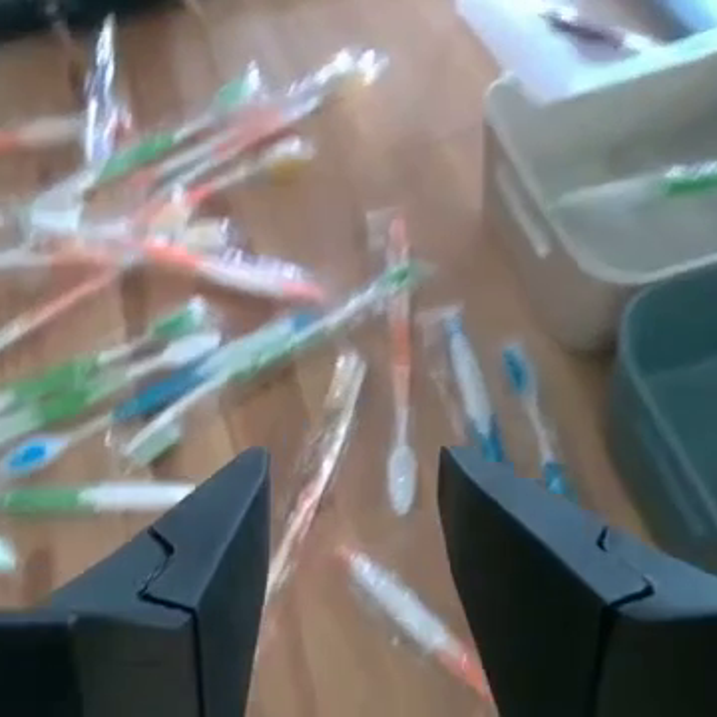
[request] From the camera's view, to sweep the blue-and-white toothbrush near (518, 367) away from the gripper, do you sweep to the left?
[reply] no
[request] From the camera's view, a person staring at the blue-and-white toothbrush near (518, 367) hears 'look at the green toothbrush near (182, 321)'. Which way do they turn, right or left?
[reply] left
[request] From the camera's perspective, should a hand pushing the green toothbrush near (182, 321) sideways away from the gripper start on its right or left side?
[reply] right
